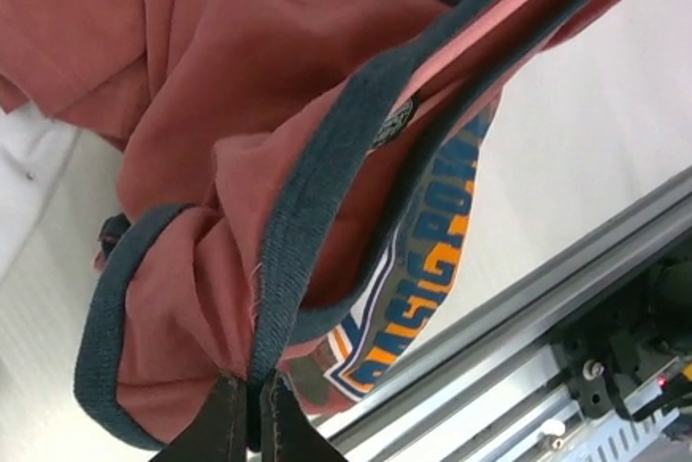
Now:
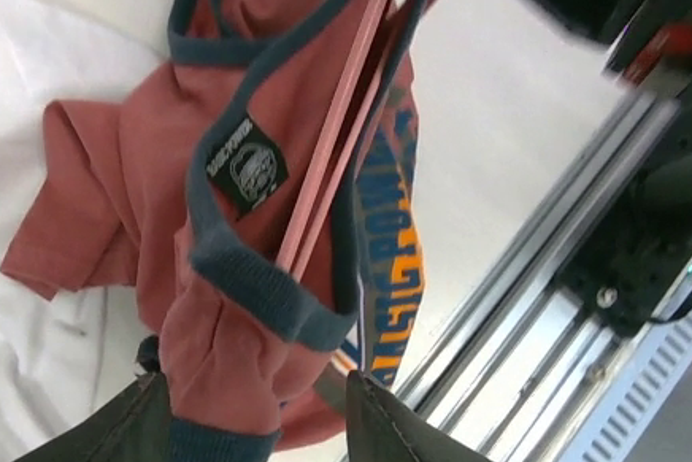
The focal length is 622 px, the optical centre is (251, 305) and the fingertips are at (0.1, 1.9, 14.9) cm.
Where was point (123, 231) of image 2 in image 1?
[141, 65]
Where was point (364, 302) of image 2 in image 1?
[387, 279]
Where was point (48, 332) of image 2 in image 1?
out of view
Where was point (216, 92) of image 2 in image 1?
out of view
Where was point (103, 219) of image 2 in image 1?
[122, 39]
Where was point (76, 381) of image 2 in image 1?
out of view
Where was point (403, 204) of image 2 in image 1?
[470, 186]
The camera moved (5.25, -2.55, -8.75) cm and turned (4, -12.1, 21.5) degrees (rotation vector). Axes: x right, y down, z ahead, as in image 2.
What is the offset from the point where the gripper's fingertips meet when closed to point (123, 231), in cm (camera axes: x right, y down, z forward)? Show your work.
Match in image 1: (141, 65)
Lens distortion: small
Corrected for the turn = (141, 65) rotated by (-4, 12.1, -21.5) degrees = (203, 149)
Disparity in y = 149 - 231 = -82 px
Pixels from centre = 149 - 305 = -156 px
Depth = (focal length * move down - pixels from centre * move ahead) / disparity = (622 * (-2.55) - (-156) * (-8.75)) / (-82) = (-1586.1 - 1365) / (-82) = -2951.1 / (-82) = 36.0 cm
Right of the camera = (x - centre x) * depth / focal length = (123 - 251) * 36.0 / 622 = -7.4 cm
Down from the camera = (y - centre y) * depth / focal length = (231 - 305) * 36.0 / 622 = -4.3 cm
Offset = (right, down, depth) - fingertips = (-7.4, -4.3, 36.0) - (0.1, 1.9, 14.9) = (-7.5, -6.2, 21.1) cm
If I closed now, would that point be between the fingertips? no
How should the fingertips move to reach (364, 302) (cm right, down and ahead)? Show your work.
Match in image 1: (387, 279)
Lens distortion: small
Corrected for the turn = (387, 279) rotated by (-4, 12.1, -21.5) degrees = (517, 245)
Disparity in x = 517 - 364 = 153 px
Pixels from centre = 517 - 251 = 266 px
Depth = (focal length * move right - pixels from centre * move ahead) / disparity = (622 * 5.25 - 266 * (-8.75)) / 153 = (3265.5 - (-2327.5)) / 153 = 5593 / 153 = 36.6 cm
Right of the camera = (x - centre x) * depth / focal length = (364 - 251) * 36.6 / 622 = 6.6 cm
Down from the camera = (y - centre y) * depth / focal length = (302 - 305) * 36.6 / 622 = -0.2 cm
Offset = (right, down, depth) - fingertips = (6.6, -0.2, 36.6) - (0.1, 1.9, 14.9) = (6.5, -2.1, 21.7) cm
If I closed now, would that point be between the fingertips? no
